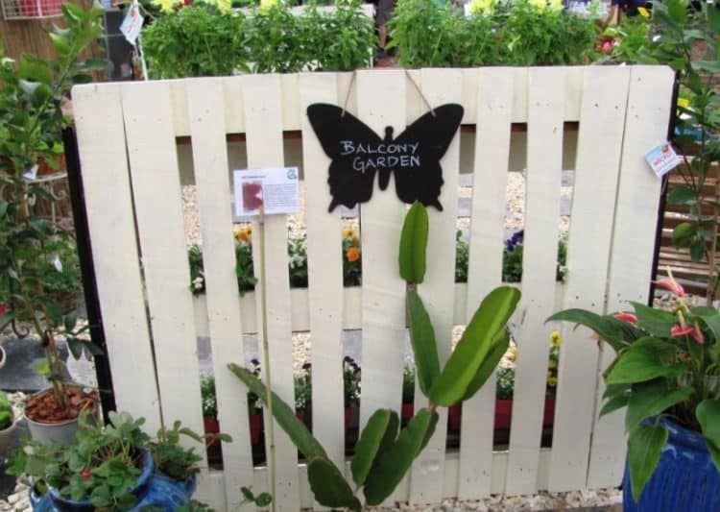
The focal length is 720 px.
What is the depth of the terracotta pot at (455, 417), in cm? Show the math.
Opposite edges: (455, 404), (454, 432)
Actual span ≈ 9.6 cm
Span in the image = √((455 − 454)² + (432 − 404)²) = 28 px
Distance from the camera = focal length × actual span ÷ span in the image = 720 × 9.6 ÷ 28 = 246.9 cm
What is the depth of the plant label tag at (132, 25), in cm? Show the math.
Opposite edges: (134, 0), (133, 45)
Actual span ≈ 15.9 cm
Span in the image = √((134 − 133)² + (45 − 0)²) = 45 px
Distance from the camera = focal length × actual span ÷ span in the image = 720 × 15.9 ÷ 45 = 254.4 cm
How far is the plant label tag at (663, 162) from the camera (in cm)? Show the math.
Opposite edges: (650, 168), (675, 150)
Actual span ≈ 9.5 cm
Span in the image = √((675 − 650)² + (168 − 150)²) = 31 px
Distance from the camera = focal length × actual span ÷ span in the image = 720 × 9.5 ÷ 31 = 220.6 cm
